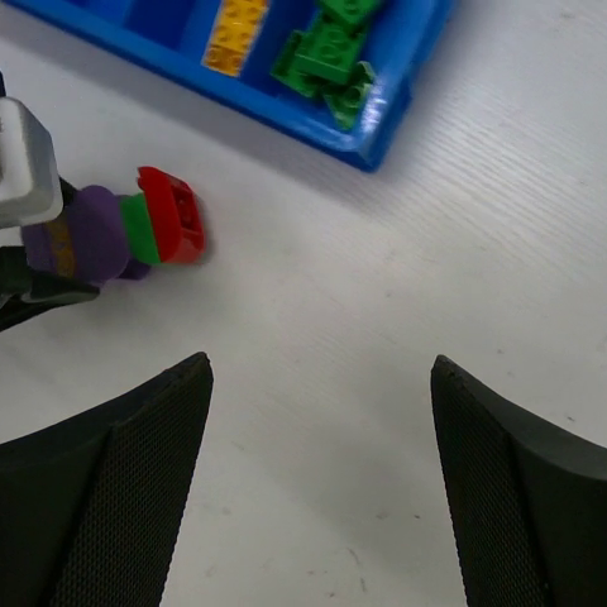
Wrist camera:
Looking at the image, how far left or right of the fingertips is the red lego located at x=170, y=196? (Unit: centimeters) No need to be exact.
left by 10
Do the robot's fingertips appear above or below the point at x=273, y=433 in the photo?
above
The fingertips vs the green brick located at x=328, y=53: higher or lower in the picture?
lower
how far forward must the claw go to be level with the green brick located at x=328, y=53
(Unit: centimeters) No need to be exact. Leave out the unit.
23
